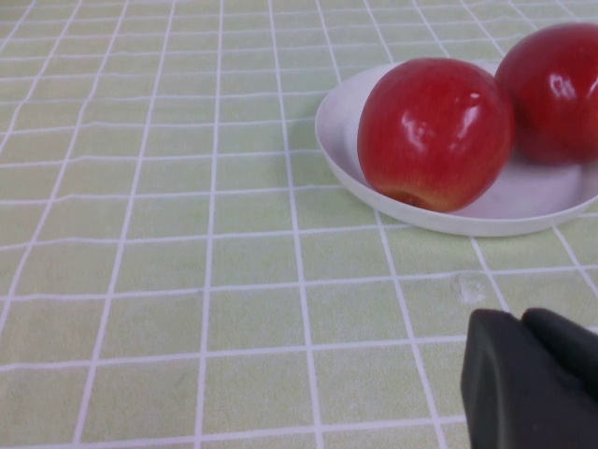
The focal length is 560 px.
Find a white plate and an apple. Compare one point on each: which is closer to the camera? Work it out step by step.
White plate: pixel (533, 196), depth ≈ 33.3 cm
Apple: pixel (436, 130), depth ≈ 27.7 cm
Depths: 27.7 < 33.3
Closer: apple
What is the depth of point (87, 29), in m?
0.531
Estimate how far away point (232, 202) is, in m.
0.339
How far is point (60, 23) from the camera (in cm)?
54.3
